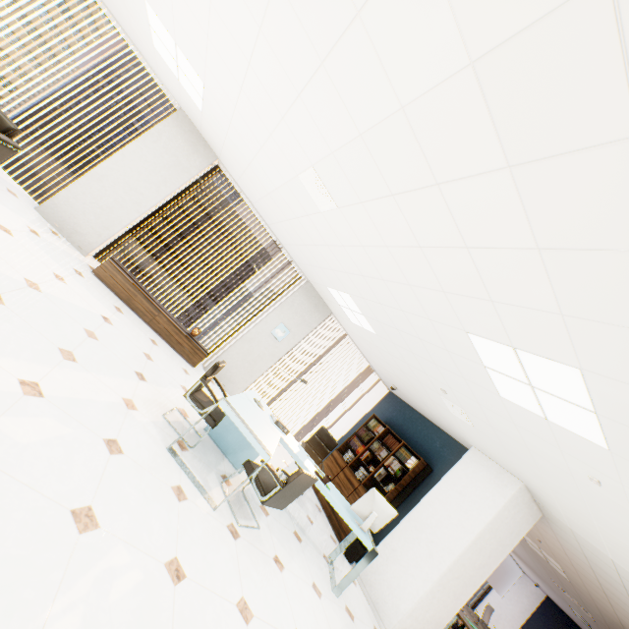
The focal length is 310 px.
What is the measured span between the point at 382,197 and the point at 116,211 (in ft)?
16.9

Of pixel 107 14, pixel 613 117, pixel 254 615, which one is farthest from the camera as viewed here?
pixel 107 14

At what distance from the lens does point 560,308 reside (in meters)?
1.92

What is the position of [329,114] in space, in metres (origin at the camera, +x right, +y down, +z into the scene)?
(0.12, -1.53, 2.40)

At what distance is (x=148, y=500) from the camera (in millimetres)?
2490

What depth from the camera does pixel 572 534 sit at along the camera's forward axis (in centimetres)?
471

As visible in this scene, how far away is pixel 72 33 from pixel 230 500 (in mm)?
95171

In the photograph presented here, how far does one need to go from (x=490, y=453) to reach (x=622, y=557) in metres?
1.73

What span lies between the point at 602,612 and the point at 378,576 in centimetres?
581

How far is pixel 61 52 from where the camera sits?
64.8 meters

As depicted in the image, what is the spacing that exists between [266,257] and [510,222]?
63426mm

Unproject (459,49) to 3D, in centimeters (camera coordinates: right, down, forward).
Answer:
(63, -116, 138)

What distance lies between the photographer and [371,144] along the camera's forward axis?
2268 mm

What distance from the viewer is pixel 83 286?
452 cm

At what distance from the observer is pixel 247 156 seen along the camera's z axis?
4617 mm

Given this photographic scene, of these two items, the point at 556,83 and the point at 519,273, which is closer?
the point at 556,83

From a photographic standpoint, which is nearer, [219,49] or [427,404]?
[219,49]

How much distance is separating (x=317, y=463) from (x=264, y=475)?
8.46 feet

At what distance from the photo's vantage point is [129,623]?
5.55 feet

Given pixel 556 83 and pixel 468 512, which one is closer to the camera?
pixel 556 83

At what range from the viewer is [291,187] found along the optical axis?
4.06 meters

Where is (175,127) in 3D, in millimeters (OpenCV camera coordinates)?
(-2501, -3367, 5656)

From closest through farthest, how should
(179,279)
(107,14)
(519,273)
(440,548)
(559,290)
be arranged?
1. (559,290)
2. (519,273)
3. (440,548)
4. (107,14)
5. (179,279)
